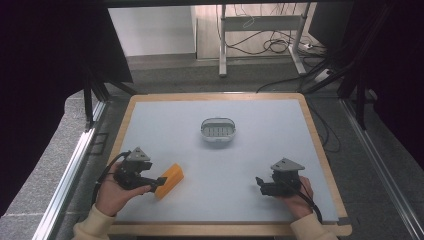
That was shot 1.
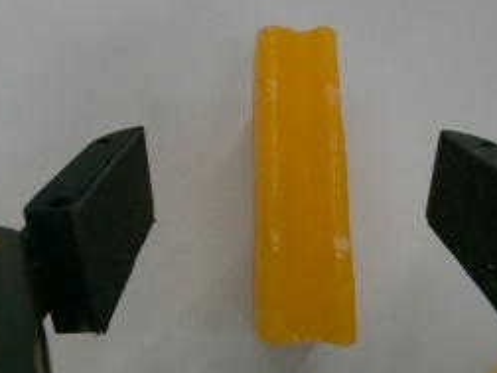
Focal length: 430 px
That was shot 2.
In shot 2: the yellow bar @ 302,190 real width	2.9 cm
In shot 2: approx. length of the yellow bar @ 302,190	10.3 cm
